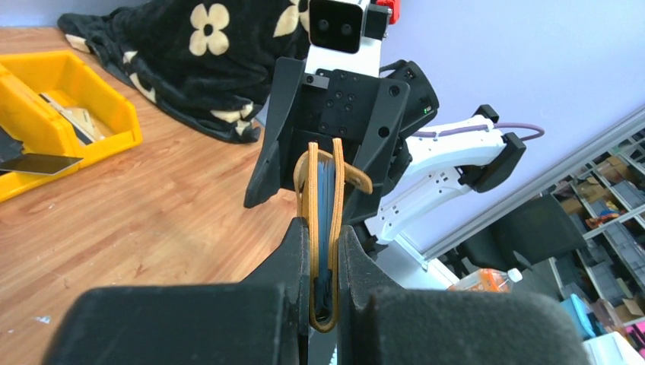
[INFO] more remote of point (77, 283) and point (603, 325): point (603, 325)
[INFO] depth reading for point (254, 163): 30.7 inches
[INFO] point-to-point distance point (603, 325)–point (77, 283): 184.9 inches
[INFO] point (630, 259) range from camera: 152.5 inches
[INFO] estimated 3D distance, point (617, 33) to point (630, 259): 181.0 inches
